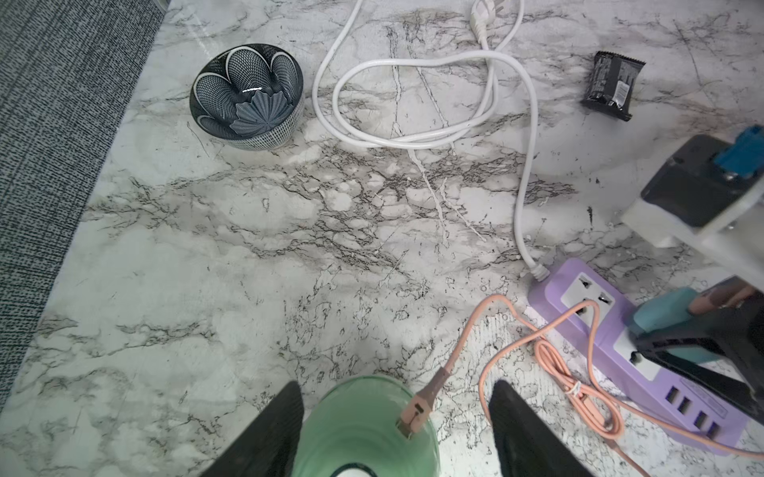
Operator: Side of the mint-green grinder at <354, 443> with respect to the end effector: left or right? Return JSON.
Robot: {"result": "left"}
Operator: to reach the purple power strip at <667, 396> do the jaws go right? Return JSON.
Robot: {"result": true}
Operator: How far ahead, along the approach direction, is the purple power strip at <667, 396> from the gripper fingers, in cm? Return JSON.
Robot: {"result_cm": 6.8}
